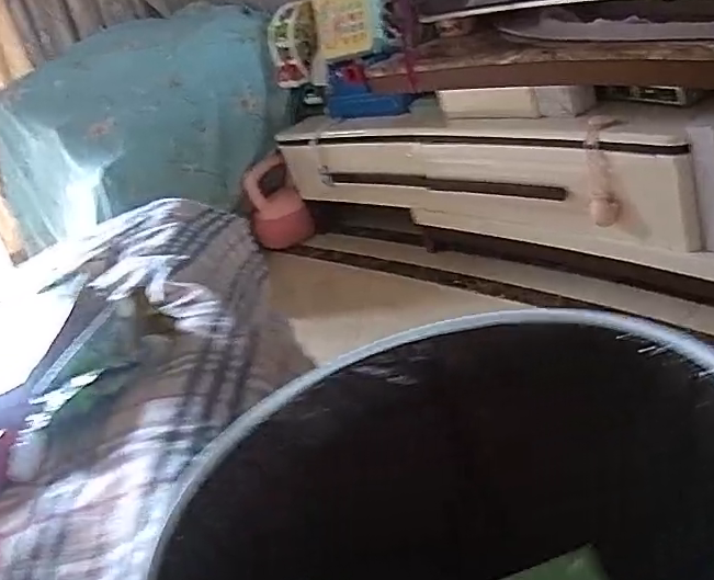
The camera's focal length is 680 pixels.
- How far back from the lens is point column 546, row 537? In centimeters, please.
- Roughly 27.1 centimeters.
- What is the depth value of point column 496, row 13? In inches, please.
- I'd say 55.9 inches.
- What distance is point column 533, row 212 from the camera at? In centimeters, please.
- That's 123.5 centimeters.
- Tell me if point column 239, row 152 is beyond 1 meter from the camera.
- Yes.
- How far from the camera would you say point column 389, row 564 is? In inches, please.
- The depth is 10.6 inches.
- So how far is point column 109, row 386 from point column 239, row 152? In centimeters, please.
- Around 152.5 centimeters, point to point.
